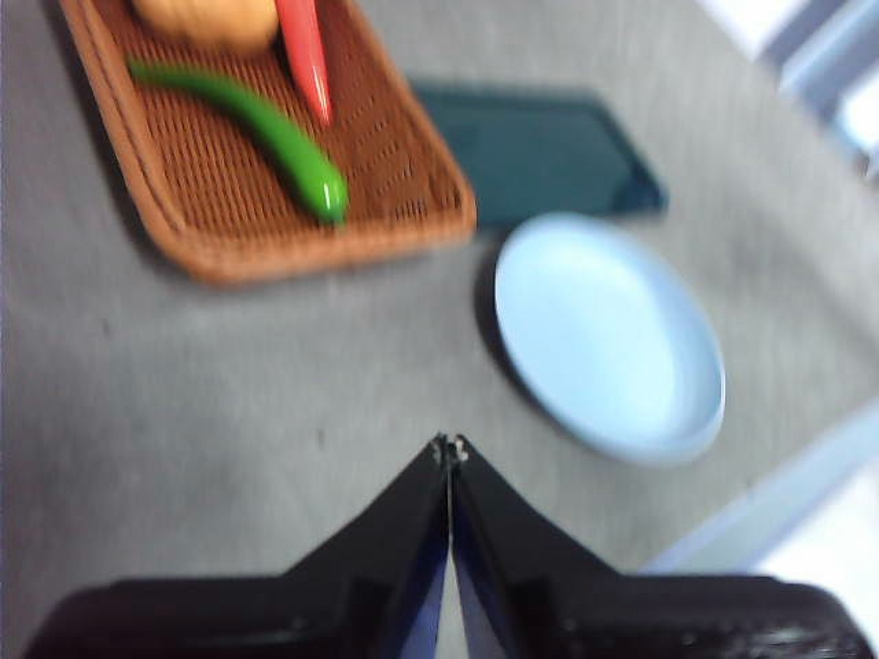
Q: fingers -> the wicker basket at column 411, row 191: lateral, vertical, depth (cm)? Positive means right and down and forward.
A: [-2.5, -1.4, 30.4]
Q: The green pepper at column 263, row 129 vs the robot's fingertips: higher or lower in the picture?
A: higher
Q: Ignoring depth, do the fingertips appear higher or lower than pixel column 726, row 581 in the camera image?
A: higher
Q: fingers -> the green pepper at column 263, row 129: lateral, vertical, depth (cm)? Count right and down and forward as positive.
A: [-11.5, -5.3, 29.1]
